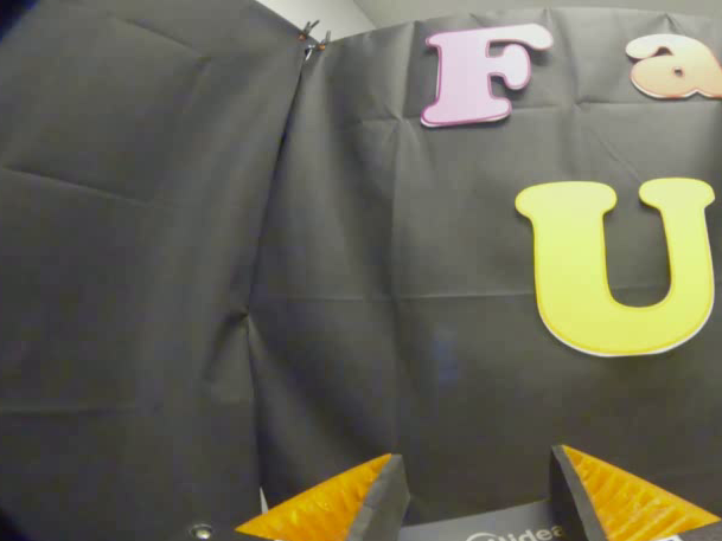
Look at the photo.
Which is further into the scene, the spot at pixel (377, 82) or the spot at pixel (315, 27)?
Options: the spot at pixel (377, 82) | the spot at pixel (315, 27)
the spot at pixel (315, 27)
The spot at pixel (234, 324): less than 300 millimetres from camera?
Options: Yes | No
No
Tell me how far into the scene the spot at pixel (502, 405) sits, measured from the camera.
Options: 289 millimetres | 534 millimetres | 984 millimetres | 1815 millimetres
534 millimetres
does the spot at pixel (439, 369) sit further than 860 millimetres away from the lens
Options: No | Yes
No
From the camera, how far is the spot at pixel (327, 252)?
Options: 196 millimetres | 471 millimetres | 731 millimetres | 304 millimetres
731 millimetres
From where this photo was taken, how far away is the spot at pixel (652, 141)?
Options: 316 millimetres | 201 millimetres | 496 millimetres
496 millimetres
